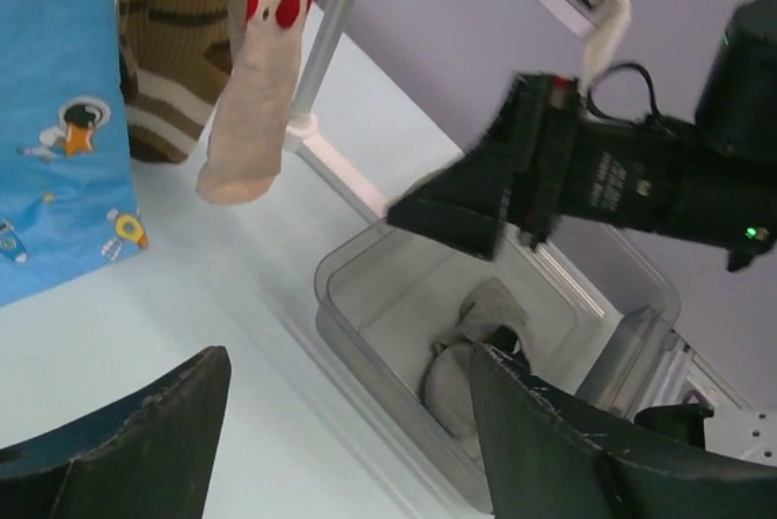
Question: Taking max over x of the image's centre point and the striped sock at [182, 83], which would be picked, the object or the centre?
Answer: the centre

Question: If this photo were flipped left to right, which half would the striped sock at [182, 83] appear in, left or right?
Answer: right

